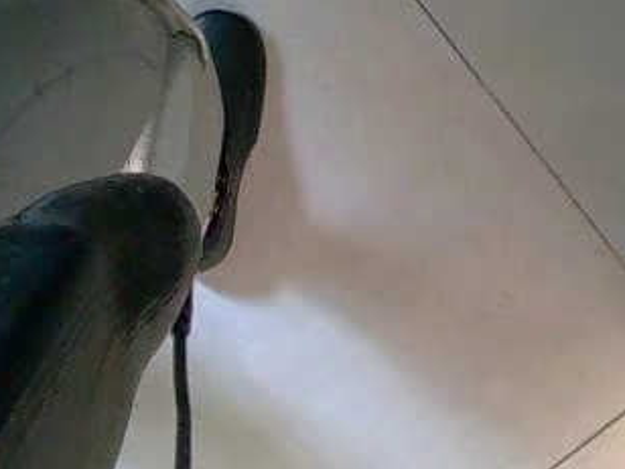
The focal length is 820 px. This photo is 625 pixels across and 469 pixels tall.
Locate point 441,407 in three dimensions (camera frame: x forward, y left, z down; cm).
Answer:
(65.8, -10.3, 13.5)

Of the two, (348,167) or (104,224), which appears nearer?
(104,224)

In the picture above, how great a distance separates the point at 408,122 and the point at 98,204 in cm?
52.8

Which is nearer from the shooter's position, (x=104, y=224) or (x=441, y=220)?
(x=104, y=224)

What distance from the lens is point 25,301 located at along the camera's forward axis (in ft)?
0.231

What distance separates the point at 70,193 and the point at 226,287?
0.556 m

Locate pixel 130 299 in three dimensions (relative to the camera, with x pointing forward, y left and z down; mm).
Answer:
(90, 19, 7)

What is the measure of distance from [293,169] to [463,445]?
261 millimetres

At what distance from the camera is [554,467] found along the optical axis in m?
0.662

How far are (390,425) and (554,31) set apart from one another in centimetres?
33.1

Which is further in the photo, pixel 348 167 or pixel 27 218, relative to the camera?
pixel 348 167

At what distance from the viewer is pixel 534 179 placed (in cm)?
60.6

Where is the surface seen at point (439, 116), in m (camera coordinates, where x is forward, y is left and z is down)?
(0.597, -0.094, -0.087)

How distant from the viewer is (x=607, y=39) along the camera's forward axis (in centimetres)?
57.5

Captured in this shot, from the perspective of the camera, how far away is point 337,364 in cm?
65.4

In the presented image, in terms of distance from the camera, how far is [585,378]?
645 mm

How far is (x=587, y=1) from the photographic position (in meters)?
0.568

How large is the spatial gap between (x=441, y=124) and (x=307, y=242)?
5.28 inches

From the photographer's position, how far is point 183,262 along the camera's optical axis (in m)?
0.105

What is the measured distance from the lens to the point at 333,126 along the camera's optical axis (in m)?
0.604

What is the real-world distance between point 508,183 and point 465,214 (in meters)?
0.039
